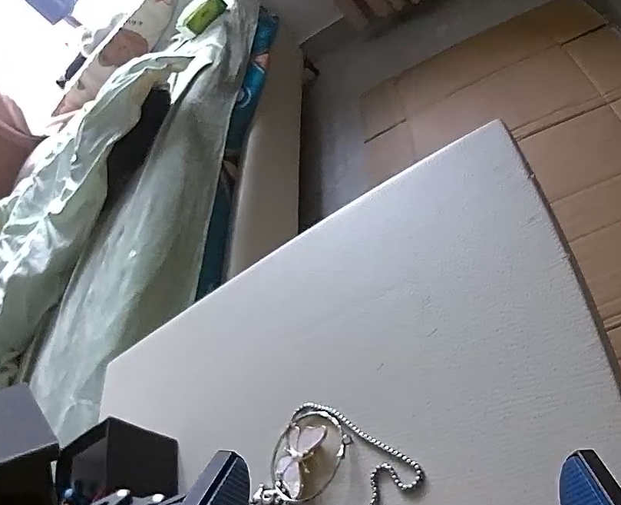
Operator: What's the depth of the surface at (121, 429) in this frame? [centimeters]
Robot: 28.5 cm
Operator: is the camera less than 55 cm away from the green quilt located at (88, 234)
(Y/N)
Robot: N
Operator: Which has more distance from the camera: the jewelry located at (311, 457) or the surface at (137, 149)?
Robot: The surface at (137, 149)
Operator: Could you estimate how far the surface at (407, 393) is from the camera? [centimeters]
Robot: 20.8 cm
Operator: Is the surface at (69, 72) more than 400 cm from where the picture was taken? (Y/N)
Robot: N
